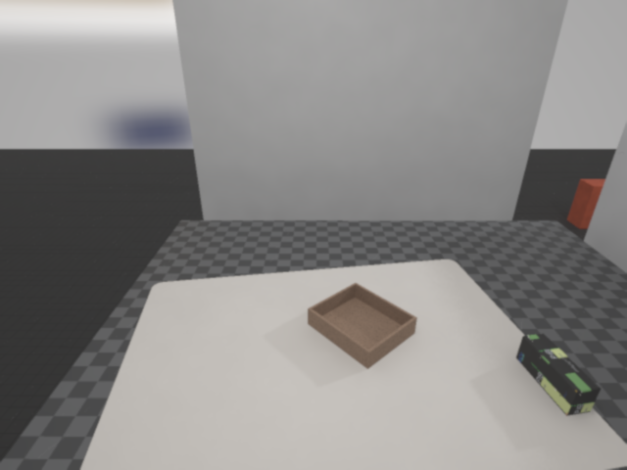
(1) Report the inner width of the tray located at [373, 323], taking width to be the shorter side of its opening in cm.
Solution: 8
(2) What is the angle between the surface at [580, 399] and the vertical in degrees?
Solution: 0
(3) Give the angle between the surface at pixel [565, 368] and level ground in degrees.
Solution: 0
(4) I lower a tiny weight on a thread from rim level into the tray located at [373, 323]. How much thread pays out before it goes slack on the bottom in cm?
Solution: 2
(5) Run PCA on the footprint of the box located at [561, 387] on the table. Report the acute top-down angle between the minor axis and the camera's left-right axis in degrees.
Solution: 10
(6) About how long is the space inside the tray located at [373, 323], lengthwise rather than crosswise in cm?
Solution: 10
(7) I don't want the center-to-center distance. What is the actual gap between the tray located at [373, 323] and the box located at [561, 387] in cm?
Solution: 11
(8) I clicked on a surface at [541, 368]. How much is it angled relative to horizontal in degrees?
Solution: 90
